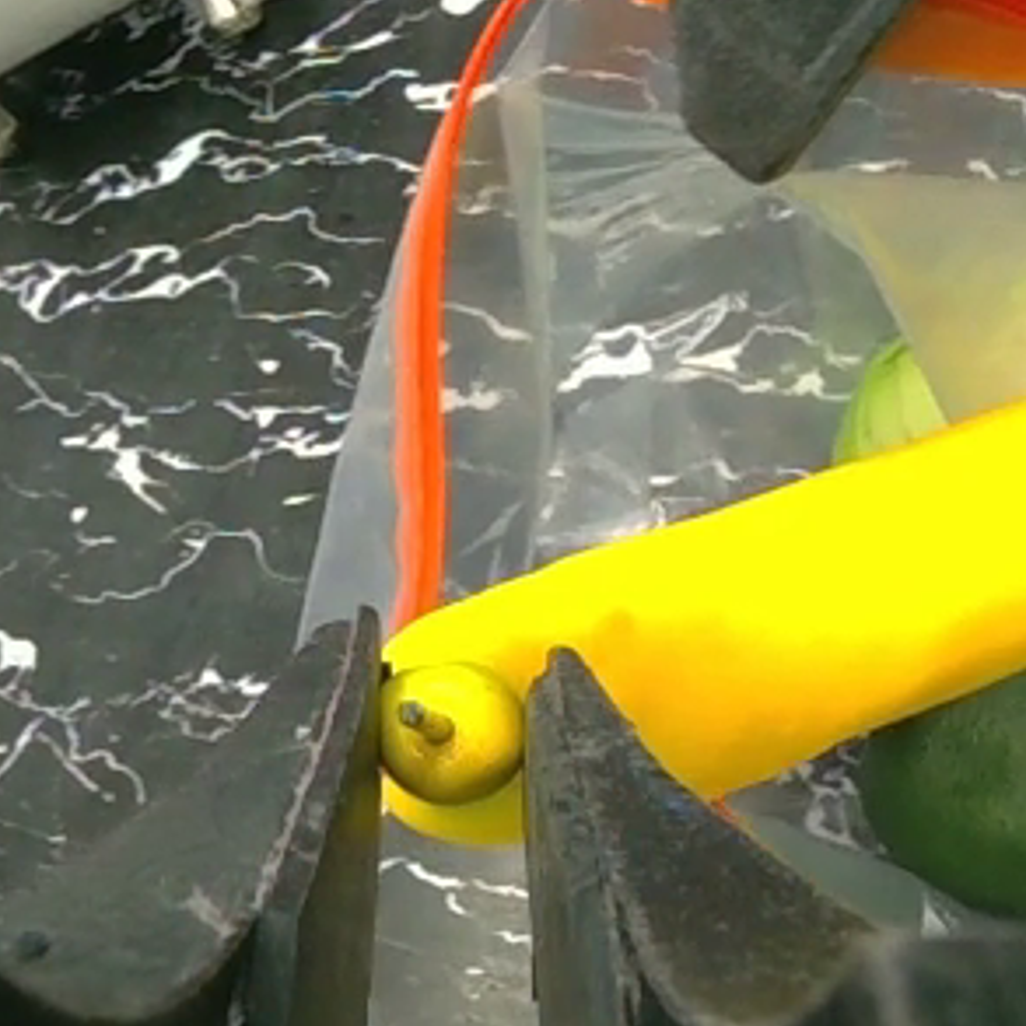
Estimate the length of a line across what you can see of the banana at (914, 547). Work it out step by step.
Real size ~ 3.2 cm
Endpoints: (882, 454), (965, 692)
Size in pixels = sqrt((965 - 882)**2 + (692 - 454)**2) = 252 px
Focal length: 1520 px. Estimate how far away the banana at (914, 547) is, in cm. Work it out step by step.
Depth = focal length * real size / size in pixels = 1520 * 3.2 / 252 = 19.3 cm
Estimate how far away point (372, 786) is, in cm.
11.8
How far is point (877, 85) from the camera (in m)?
0.18
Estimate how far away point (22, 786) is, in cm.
51.9
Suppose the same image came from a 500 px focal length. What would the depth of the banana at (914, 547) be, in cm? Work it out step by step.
Depth = focal length * real size / size in pixels = 500 * 3.2 / 252 = 6.3 cm
